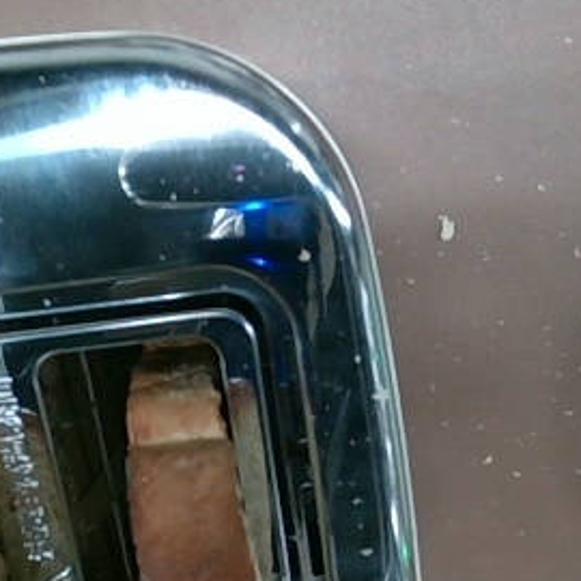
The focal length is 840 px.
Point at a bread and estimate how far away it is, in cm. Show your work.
Location: (196, 560)
Opposite edges: (138, 560), (247, 539)
Span in the image = √((247 − 138)² + (560 − 539)²) = 111 px
Physical span ≈ 1.8 cm
Depth = focal length × physical span / span in the image = 840 × 1.8 / 111 = 13.6 cm
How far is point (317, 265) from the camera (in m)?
0.151
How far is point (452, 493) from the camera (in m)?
0.363
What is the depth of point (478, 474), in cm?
36.0
